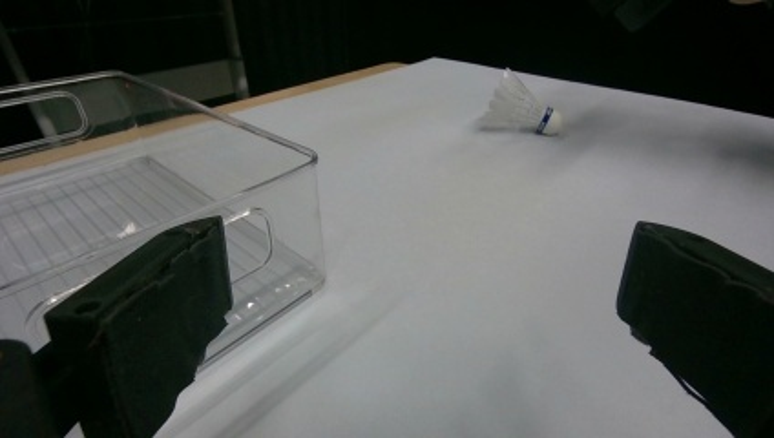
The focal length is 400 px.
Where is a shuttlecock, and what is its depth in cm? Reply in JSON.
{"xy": [519, 110], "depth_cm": 41.1}
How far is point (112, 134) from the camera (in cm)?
35.2
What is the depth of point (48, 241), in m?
0.256
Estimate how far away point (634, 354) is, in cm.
18.7
